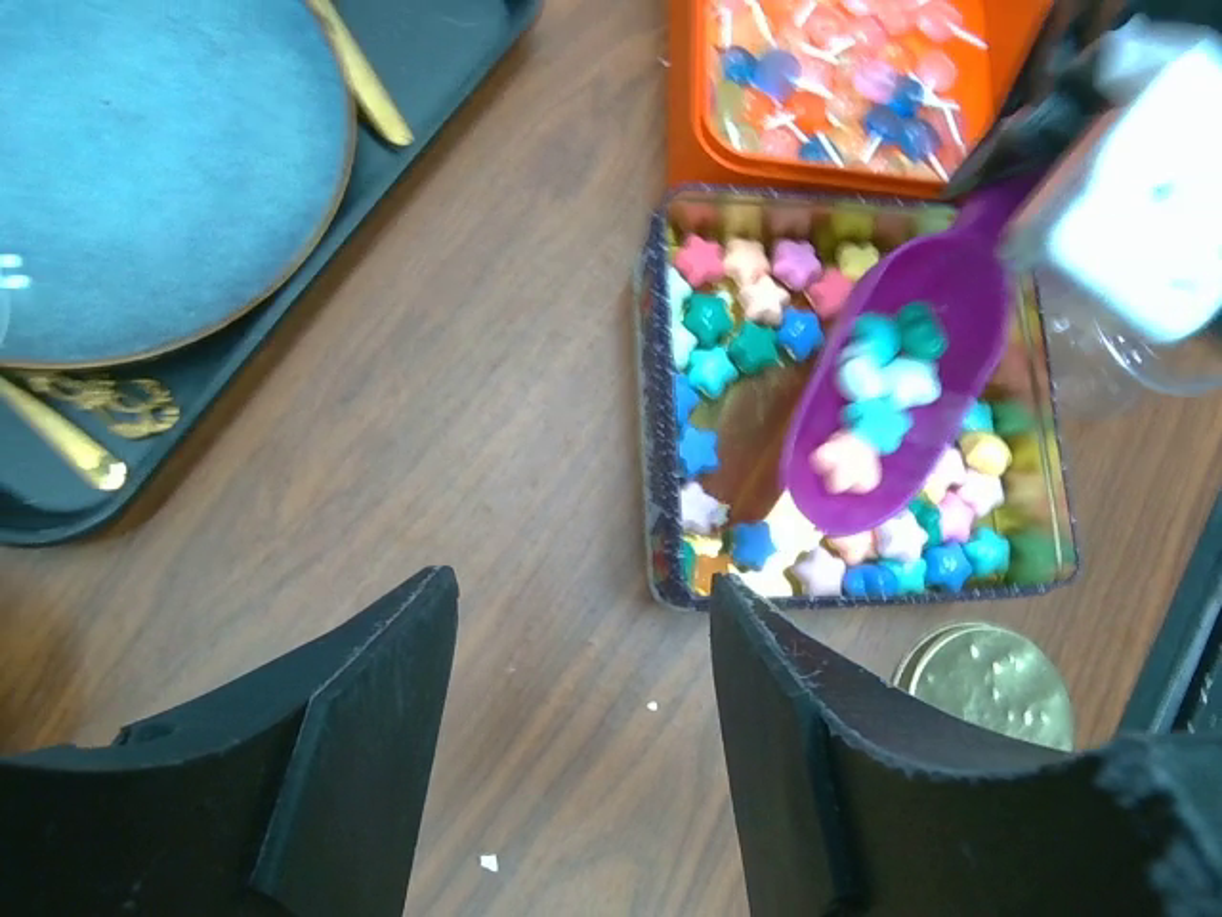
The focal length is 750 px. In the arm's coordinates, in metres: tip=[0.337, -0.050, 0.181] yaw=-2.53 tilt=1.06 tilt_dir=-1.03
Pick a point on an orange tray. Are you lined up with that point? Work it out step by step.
Orange tray: at (701, 153)
Spot straight below the gripper: (544, 609)
Offset right in the image ≈ 0.060 m
Offset up in the image ≈ 0.191 m
Image right, in the arm's axes = (cos(yaw), sin(yaw)) = (cos(-2.53), sin(-2.53)) = (-0.819, -0.574)
Image up, in the arm's axes = (-sin(yaw), cos(yaw)) = (0.574, -0.819)
Move = offset right * image right + offset up * image up = 0.060 * (-0.819, -0.574) + 0.191 * (0.574, -0.819) = (0.060, -0.191) m
Goal = tip + move = (0.337, -0.050) + (0.060, -0.191) = (0.397, -0.241) m
Distance to move = sqrt(0.060^2 + (-0.191)^2) = 0.200 m
Lined up (within 0.02 m)? 0.200 >= 0.02, so no
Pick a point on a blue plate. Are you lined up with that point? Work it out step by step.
Blue plate: at (180, 134)
Spot straight below the gripper: (544, 609)
Offset right in the image ≈ -0.162 m
Offset up in the image ≈ 0.197 m
Image right, in the arm's axes = (cos(yaw), sin(yaw)) = (cos(-2.53), sin(-2.53)) = (-0.819, -0.574)
Image up, in the arm's axes = (-sin(yaw), cos(yaw)) = (0.574, -0.819)
Move = offset right * image right + offset up * image up = -0.162 * (-0.819, -0.574) + 0.197 * (0.574, -0.819) = (0.246, -0.068) m
Goal = tip + move = (0.337, -0.050) + (0.246, -0.068) = (0.583, -0.118) m
Distance to move = sqrt(0.246^2 + (-0.068)^2) = 0.255 m
Lined up (within 0.02 m)? 0.255 >= 0.02, so no
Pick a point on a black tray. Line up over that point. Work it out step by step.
Black tray: at (430, 48)
Spot straight below the gripper: (544, 609)
Offset right in the image ≈ -0.063 m
Offset up in the image ≈ 0.264 m
Image right, in the arm's axes = (cos(yaw), sin(yaw)) = (cos(-2.53), sin(-2.53)) = (-0.819, -0.574)
Image up, in the arm's axes = (-sin(yaw), cos(yaw)) = (0.574, -0.819)
Move = offset right * image right + offset up * image up = -0.063 * (-0.819, -0.574) + 0.264 * (0.574, -0.819) = (0.203, -0.180) m
Goal = tip + move = (0.337, -0.050) + (0.203, -0.180) = (0.540, -0.230) m
Distance to move = sqrt(0.203^2 + (-0.180)^2) = 0.271 m
Lined up before the move (within 0.02 m)? 0.271 >= 0.02, so no
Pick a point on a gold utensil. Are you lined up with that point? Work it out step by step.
Gold utensil: at (104, 472)
Spot straight below the gripper: (544, 609)
Offset right in the image ≈ -0.175 m
Offset up in the image ≈ 0.050 m
Image right, in the arm's axes = (cos(yaw), sin(yaw)) = (cos(-2.53), sin(-2.53)) = (-0.819, -0.574)
Image up, in the arm's axes = (-sin(yaw), cos(yaw)) = (0.574, -0.819)
Move = offset right * image right + offset up * image up = -0.175 * (-0.819, -0.574) + 0.050 * (0.574, -0.819) = (0.172, 0.059) m
Goal = tip + move = (0.337, -0.050) + (0.172, 0.059) = (0.509, 0.009) m
Distance to move = sqrt(0.172^2 + 0.059^2) = 0.182 m
Lined up (within 0.02 m)? 0.182 >= 0.02, so no
